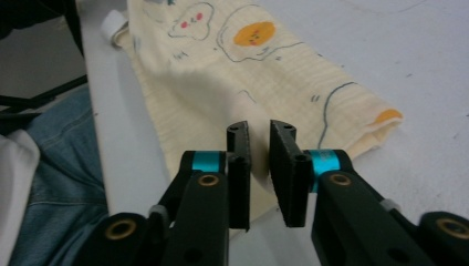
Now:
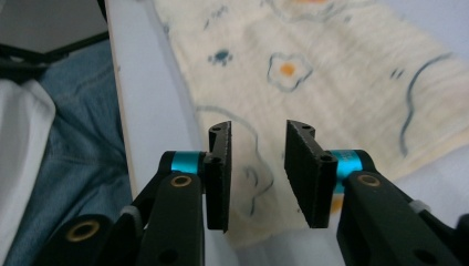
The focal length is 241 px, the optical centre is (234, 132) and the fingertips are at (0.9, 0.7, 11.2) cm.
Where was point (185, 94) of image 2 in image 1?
[152, 132]
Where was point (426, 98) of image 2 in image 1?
[334, 115]
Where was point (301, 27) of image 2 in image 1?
[245, 67]
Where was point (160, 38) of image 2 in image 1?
[133, 83]
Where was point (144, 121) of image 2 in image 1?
[119, 158]
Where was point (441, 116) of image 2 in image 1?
[344, 128]
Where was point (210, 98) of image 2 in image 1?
[174, 133]
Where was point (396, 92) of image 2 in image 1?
[315, 113]
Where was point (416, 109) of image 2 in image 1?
[328, 124]
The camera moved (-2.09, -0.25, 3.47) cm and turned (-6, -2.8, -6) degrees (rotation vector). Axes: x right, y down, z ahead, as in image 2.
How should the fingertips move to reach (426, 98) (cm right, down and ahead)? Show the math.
Match in image 1: (334, 115)
Lens distortion: small
Corrected for the turn = (334, 115) rotated by (6, 2.8, 6) degrees = (352, 100)
Parallax in x = 352 - 426 = -74 px
Pixels from centre = 352 - 234 = 118 px
Depth = (focal length × move right - pixels from centre × move ahead) / parallax = (241 × (-2.09) - 118 × 3.47) / (-74) = (-503.69 - 409.46) / (-74) = -913.15 / (-74) = 12.3 cm
Right of the camera = (x - centre x) × depth / focal length = (426 - 234) × 12.3 / 241 = 9.8 cm
Down from the camera = (y - centre y) × depth / focal length = (98 - 132) × 12.3 / 241 = -1.7 cm
From the fingertips = (right, down, depth) - fingertips = (9.8, -1.7, 12.3) - (0.9, 0.7, 11.2) = (8.9, -2.4, 1.1) cm
Between the fingers? no
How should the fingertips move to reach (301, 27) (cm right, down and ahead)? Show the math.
Match in image 1: (245, 67)
Lens distortion: small
Corrected for the turn = (245, 67) rotated by (6, 2.8, 6) degrees = (266, 41)
Parallax in x = 266 - 301 = -35 px
Pixels from centre = 266 - 234 = 32 px
Depth = (focal length × move right - pixels from centre × move ahead) / parallax = (241 × (-2.09) - 32 × 3.47) / (-35) = (-503.69 - 111.04) / (-35) = -614.73 / (-35) = 17.6 cm
Right of the camera = (x - centre x) × depth / focal length = (301 - 234) × 17.6 / 241 = 4.9 cm
Down from the camera = (y - centre y) × depth / focal length = (27 - 132) × 17.6 / 241 = -7.7 cm
From the fingertips = (right, down, depth) - fingertips = (4.9, -7.7, 17.6) - (0.9, 0.7, 11.2) = (4.0, -8.4, 6.4) cm
Between the fingers? no
